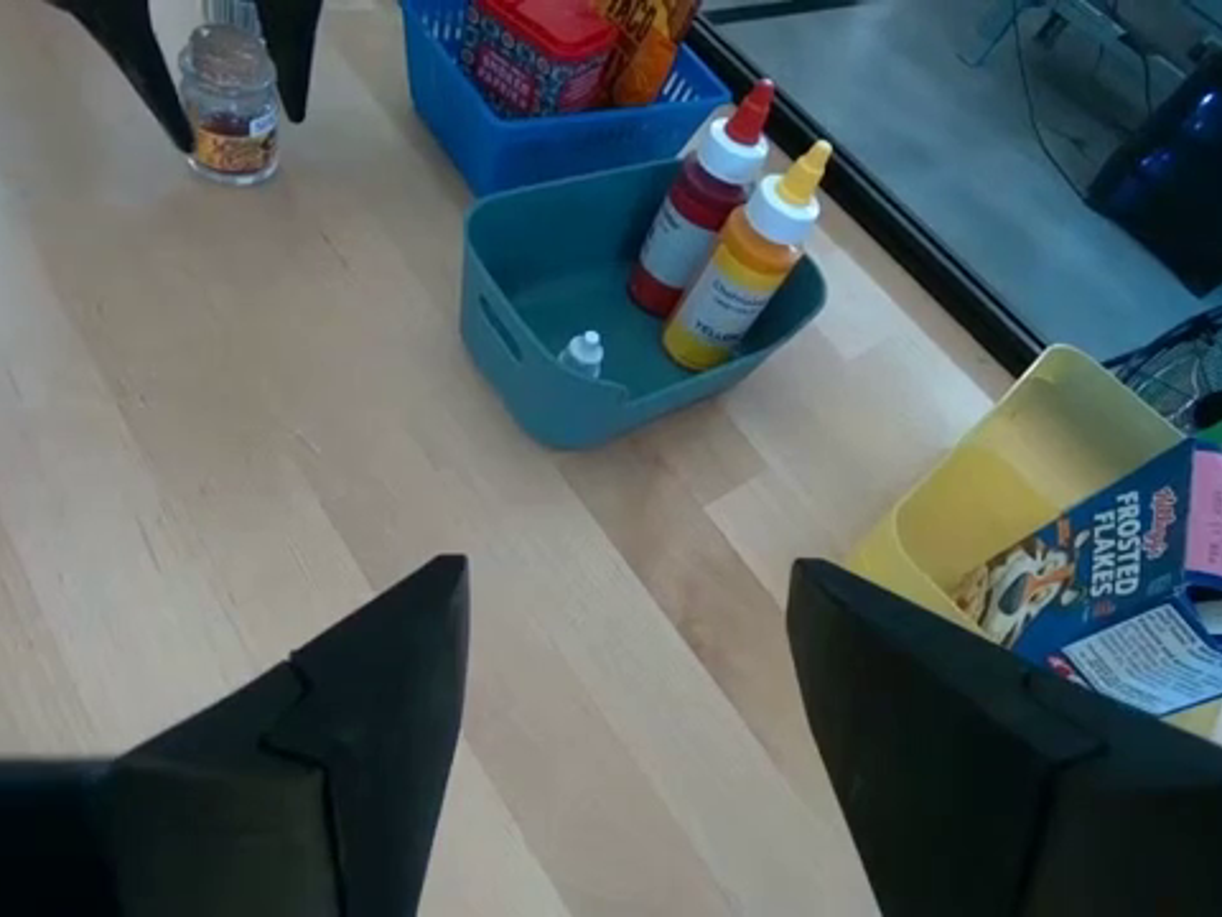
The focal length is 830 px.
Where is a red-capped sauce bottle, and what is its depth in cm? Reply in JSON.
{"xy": [721, 169], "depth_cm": 34.9}
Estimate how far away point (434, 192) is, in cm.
42.2
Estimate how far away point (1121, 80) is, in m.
2.677
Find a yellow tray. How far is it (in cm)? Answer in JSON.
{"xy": [1070, 431], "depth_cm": 40.1}
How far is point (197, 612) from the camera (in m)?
0.274
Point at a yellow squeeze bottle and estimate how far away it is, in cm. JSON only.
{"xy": [765, 230], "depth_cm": 33.7}
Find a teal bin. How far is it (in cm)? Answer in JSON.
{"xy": [551, 233], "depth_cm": 37.6}
